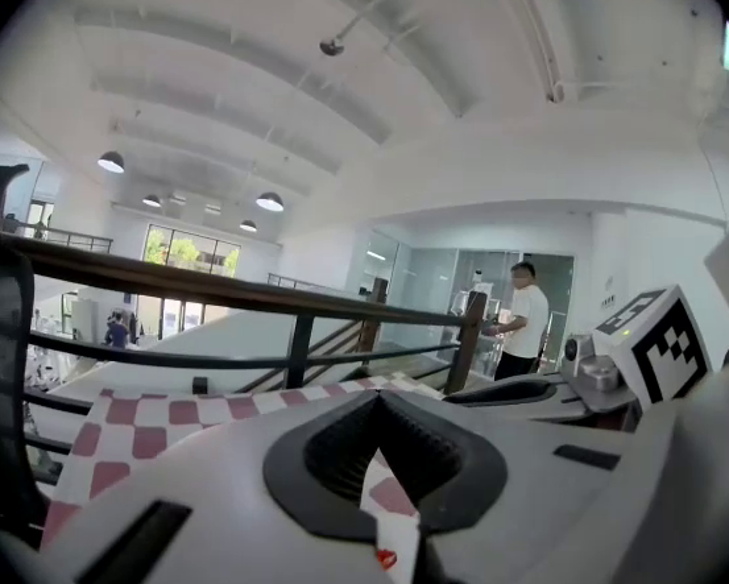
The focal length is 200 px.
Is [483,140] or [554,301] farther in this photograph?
[554,301]

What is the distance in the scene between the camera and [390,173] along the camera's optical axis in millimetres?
2928

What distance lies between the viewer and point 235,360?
20.31 inches

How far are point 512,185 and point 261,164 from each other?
17.834ft

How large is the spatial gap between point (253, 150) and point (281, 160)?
2.264 ft

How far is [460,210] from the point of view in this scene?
2.049 m

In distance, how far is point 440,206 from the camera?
2129mm

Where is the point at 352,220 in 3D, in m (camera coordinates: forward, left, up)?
(3.503, 0.223, 1.294)

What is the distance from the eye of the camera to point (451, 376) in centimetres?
159.6

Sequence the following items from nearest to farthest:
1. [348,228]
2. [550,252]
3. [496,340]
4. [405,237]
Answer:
[550,252] → [496,340] → [348,228] → [405,237]

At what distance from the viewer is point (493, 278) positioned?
341.1 centimetres

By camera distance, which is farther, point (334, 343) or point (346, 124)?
point (346, 124)

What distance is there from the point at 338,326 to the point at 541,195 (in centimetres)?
259.8

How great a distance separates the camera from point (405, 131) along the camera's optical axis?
2804 mm

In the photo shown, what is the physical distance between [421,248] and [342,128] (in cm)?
313.1

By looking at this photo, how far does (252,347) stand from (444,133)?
11.710ft

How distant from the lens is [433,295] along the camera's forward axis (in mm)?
4340

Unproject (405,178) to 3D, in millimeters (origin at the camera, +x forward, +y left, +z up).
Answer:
(2654, -581, 1668)

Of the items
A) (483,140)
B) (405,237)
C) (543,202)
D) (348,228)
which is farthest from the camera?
(405,237)

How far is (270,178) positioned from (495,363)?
6.868m

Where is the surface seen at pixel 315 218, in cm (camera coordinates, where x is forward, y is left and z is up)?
(474.0, 121.9, 183.2)

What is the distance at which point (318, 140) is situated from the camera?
3434mm

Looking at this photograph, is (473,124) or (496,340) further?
(496,340)
